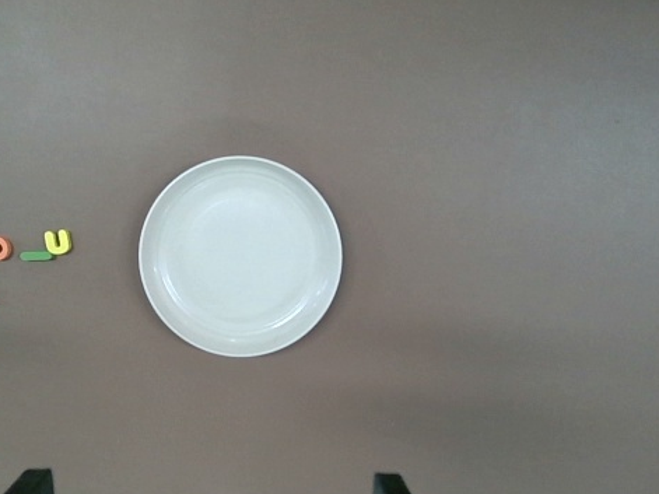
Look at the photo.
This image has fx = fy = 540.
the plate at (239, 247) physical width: 0.198 meters
